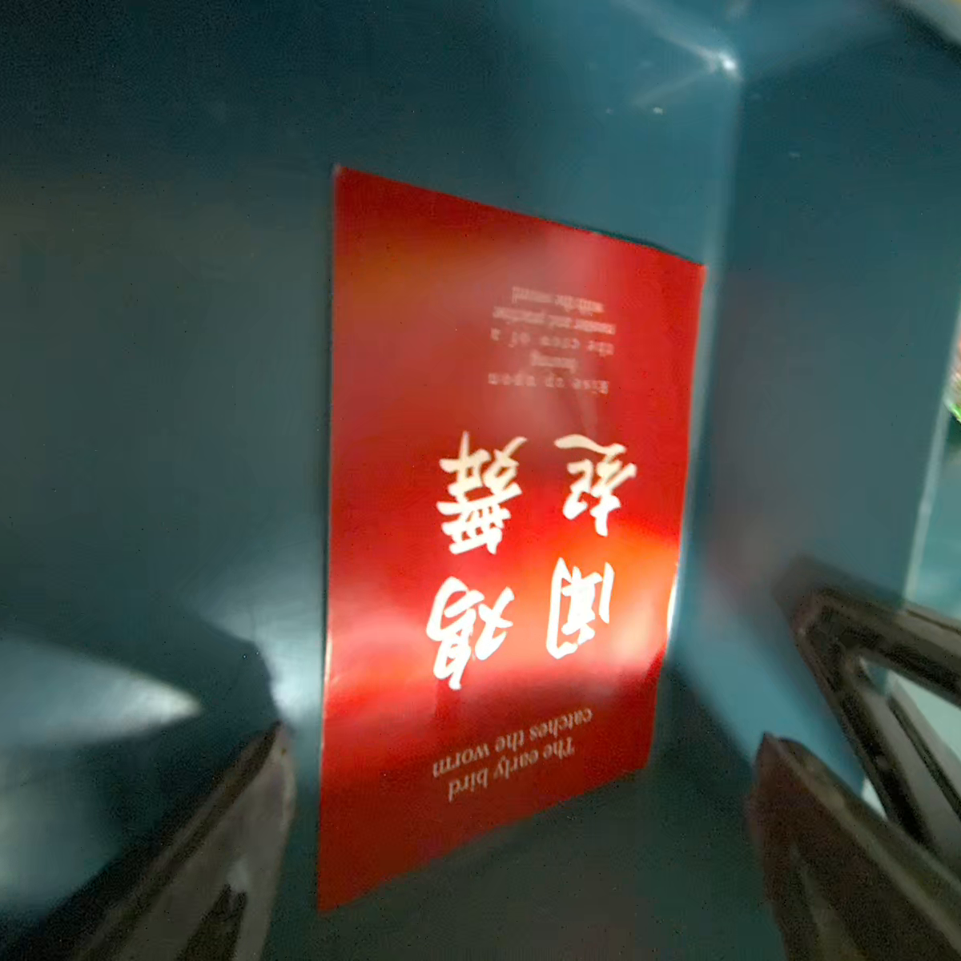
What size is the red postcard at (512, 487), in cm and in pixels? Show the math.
Actual size ≈ 13.6 cm
Edge pixels: (504, 824), (520, 215)
Apparent size = √((520 - 504)² + (824 - 215)²) = 609 px
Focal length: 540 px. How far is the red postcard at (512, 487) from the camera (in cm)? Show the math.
Distance = focal length × actual size / apparent size = 540 × 13.6 / 609 = 12.1 cm
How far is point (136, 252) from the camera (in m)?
0.079
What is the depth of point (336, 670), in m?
0.106
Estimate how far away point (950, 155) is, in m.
0.104
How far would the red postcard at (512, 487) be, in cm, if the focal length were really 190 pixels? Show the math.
Distance = focal length × actual size / apparent size = 190 × 13.6 / 609 = 4.2 cm
